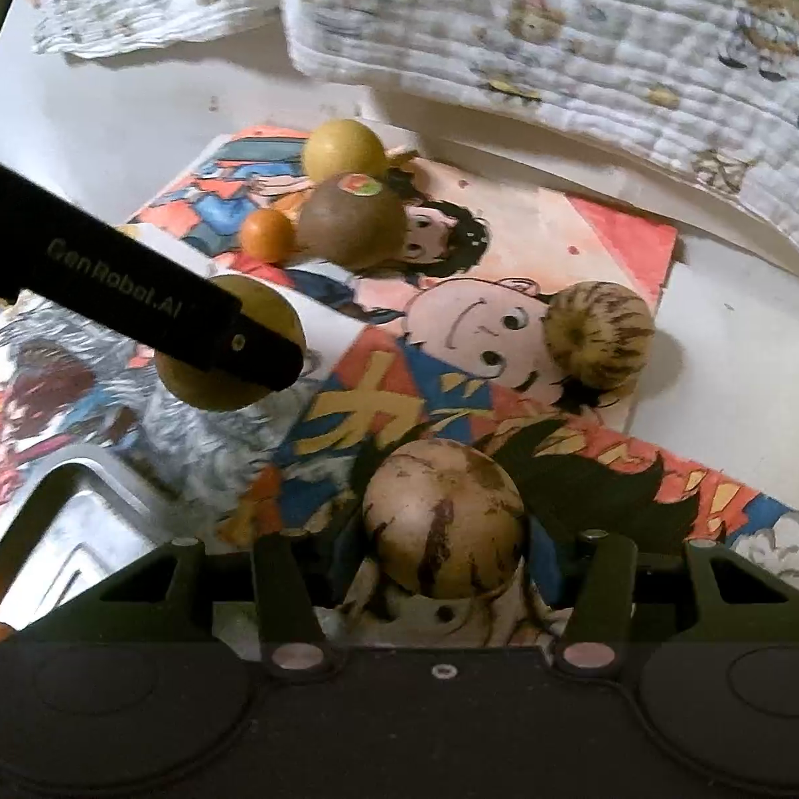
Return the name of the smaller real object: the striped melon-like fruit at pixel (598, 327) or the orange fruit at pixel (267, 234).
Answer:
the orange fruit
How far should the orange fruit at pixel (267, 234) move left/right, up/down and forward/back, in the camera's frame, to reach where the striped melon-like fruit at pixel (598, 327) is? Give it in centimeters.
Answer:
right 17.3cm; down 6.6cm; back 6.4cm
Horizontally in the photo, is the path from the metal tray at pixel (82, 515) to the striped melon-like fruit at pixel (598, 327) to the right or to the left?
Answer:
right
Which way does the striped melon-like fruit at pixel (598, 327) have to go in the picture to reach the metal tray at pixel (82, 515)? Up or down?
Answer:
down
